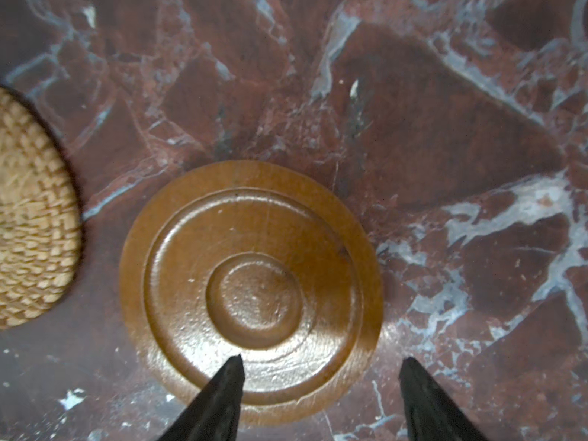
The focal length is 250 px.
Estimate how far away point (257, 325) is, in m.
0.108
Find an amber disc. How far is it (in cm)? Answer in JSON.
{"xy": [248, 285], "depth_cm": 10.4}
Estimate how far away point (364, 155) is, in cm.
10.1
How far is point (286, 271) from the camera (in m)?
0.103
